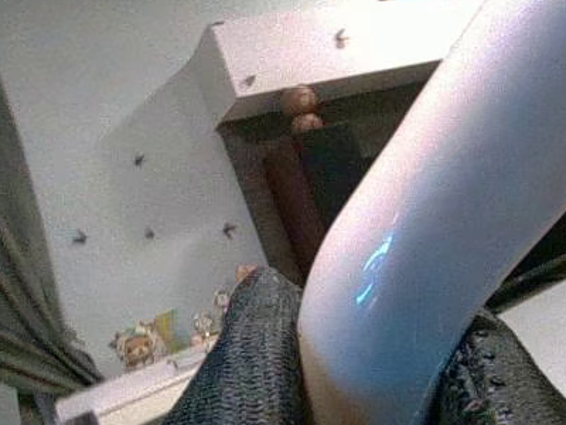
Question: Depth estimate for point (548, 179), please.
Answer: It's 7 cm away.

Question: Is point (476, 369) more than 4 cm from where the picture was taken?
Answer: Yes

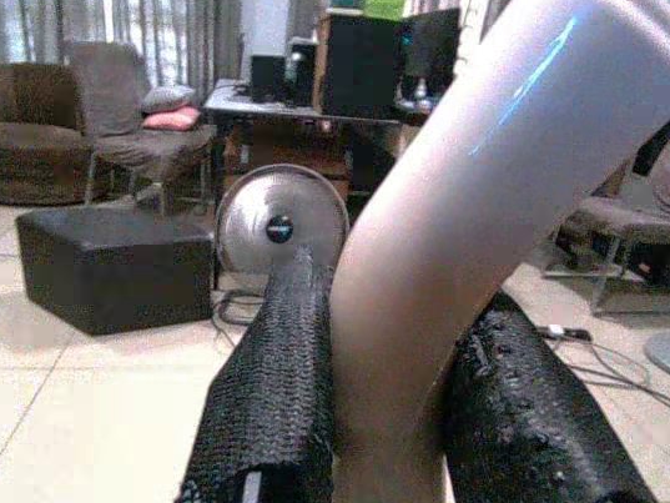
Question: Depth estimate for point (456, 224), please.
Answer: It's 6 cm away.

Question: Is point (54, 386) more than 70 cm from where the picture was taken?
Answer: Yes

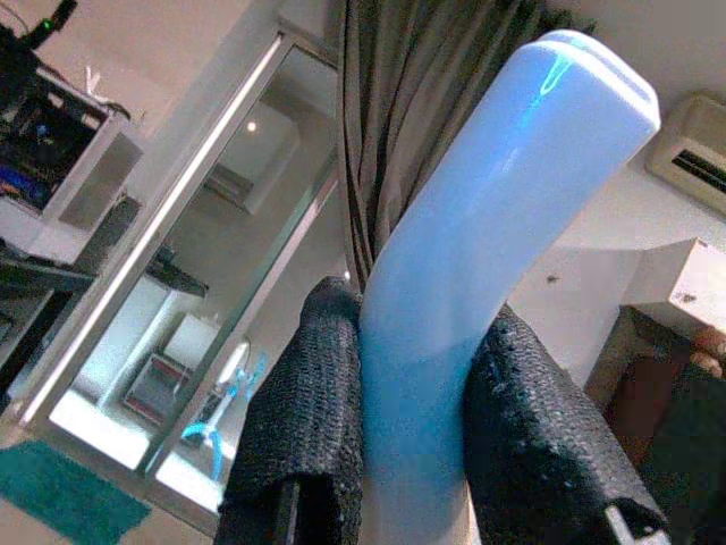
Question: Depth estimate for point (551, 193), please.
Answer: It's 7 cm away.

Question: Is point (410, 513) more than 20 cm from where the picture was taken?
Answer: No

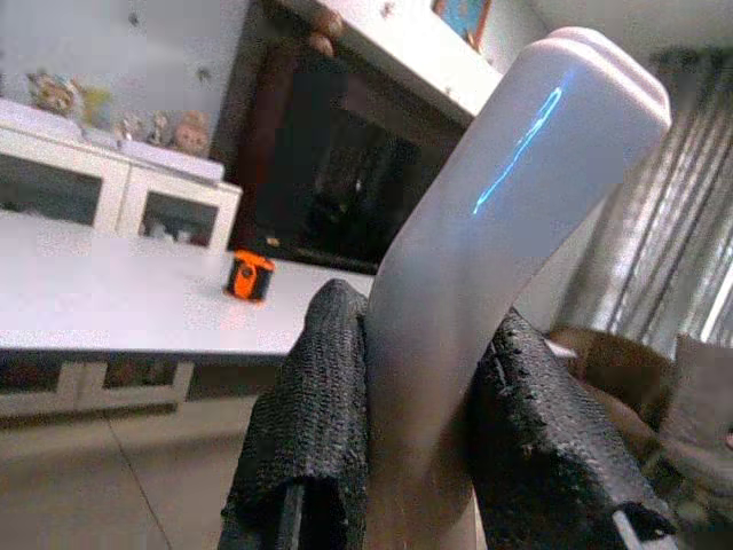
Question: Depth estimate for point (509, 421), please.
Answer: It's 6 cm away.

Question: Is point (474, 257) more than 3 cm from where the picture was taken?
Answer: Yes

